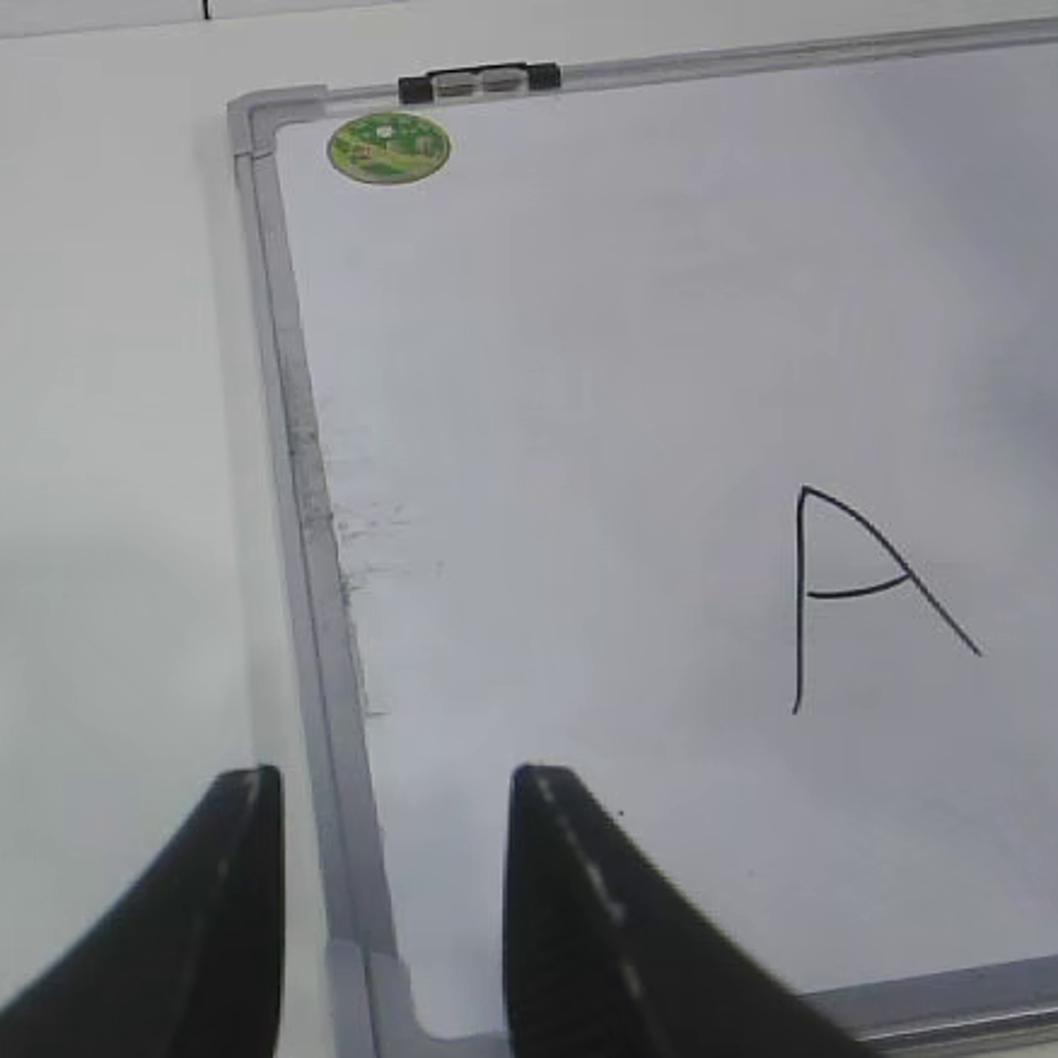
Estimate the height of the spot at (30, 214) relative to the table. 0 in
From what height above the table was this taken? 12 in
